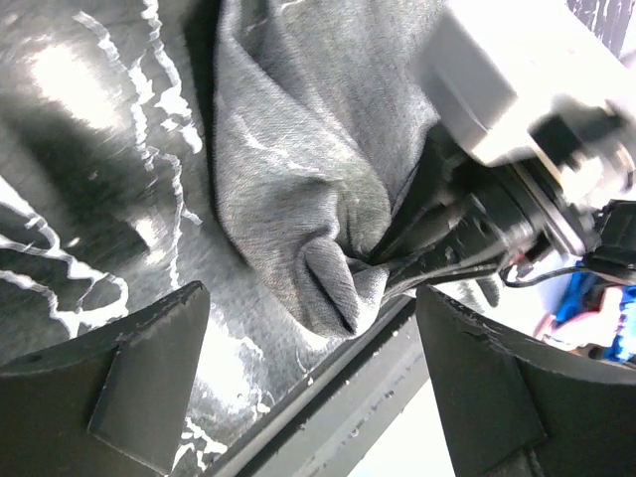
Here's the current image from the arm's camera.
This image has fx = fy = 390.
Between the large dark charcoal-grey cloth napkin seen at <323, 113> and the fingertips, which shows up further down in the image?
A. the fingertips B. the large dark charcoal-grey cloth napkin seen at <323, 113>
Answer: A
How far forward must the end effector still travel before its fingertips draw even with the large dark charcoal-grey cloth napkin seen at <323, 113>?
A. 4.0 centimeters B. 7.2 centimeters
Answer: B
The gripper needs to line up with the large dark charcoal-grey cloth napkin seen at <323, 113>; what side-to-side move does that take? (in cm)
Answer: Right by 0.3 centimeters.
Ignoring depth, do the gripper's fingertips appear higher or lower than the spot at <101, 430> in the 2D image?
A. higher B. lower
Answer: A
